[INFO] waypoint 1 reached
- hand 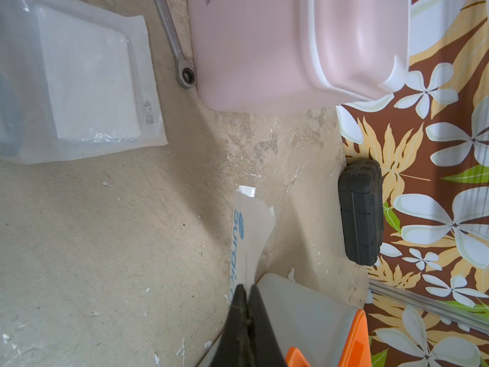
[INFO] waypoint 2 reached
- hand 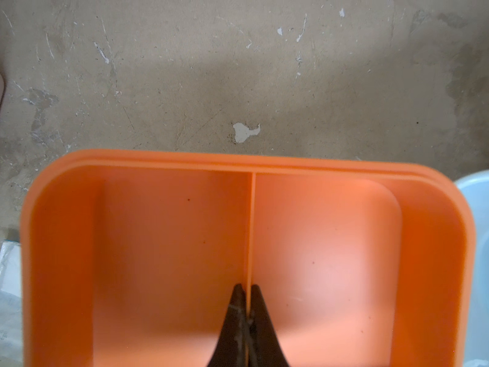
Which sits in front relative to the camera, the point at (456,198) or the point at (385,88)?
the point at (456,198)
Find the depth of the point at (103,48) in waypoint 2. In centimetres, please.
22.4 cm
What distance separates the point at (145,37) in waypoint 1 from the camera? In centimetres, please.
16.5 cm
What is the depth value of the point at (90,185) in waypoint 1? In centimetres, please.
15.3 cm
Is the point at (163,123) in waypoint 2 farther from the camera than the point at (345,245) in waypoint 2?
yes
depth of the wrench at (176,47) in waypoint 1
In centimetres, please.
18.8 cm
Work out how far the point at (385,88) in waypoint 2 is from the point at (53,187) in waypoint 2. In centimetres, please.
28.9 cm
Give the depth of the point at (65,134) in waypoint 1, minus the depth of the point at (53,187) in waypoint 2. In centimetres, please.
6.1 cm
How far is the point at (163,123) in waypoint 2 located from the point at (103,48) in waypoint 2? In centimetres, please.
10.1 cm
